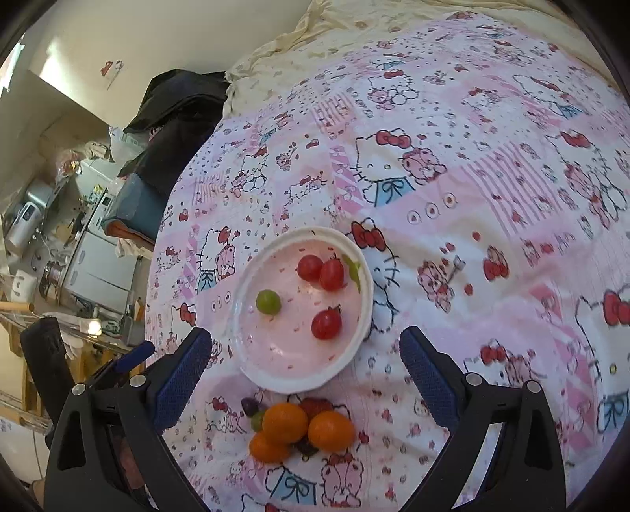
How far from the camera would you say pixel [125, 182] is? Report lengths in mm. approx. 531 mm
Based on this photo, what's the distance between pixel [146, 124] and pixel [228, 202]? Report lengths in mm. approx. 933 mm
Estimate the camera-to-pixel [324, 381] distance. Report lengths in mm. approx. 209 mm
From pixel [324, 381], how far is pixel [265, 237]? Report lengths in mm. approx. 228 mm
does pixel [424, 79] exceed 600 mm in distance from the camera no
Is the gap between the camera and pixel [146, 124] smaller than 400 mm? no
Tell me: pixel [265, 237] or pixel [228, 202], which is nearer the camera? pixel [265, 237]
